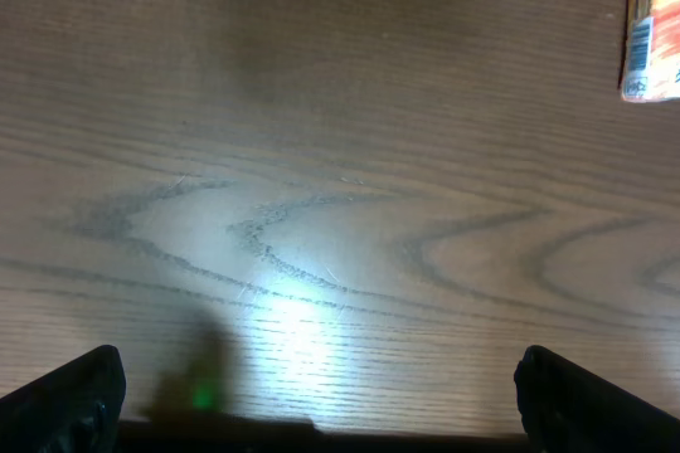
Tell me how far the end effector's fingertips are from the packet. The packet is 29 cm away.
